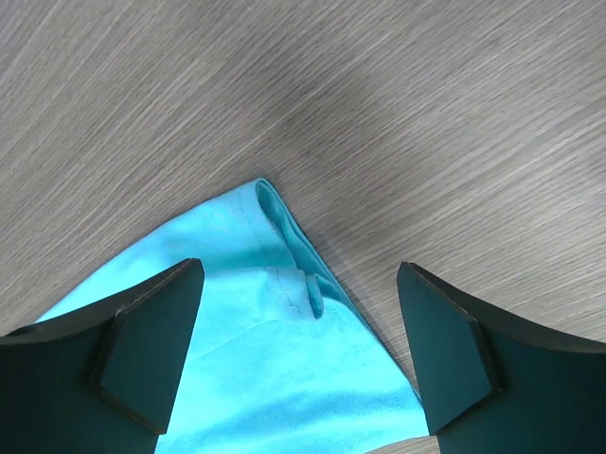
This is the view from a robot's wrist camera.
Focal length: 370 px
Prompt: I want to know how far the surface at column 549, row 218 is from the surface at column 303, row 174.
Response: Roughly 12.7 cm.

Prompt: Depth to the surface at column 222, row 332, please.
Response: Roughly 24.4 cm.

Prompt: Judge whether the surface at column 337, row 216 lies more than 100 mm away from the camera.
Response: Yes.

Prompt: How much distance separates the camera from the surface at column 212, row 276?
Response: Roughly 22.8 cm.

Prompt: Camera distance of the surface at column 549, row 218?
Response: Roughly 18.4 cm.

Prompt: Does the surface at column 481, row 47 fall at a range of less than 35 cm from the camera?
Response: Yes.

